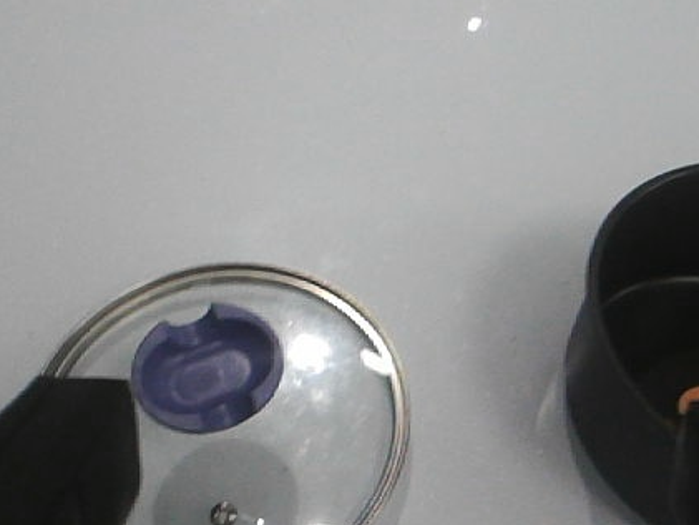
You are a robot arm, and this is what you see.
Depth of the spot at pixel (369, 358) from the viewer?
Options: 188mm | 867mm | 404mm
404mm
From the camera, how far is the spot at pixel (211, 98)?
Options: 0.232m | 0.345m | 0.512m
0.512m
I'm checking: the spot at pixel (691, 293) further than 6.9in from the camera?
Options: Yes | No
Yes
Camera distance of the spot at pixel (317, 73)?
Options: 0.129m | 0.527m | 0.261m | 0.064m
0.527m
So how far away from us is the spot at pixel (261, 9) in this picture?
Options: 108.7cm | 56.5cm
56.5cm
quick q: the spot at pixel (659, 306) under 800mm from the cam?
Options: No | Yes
Yes
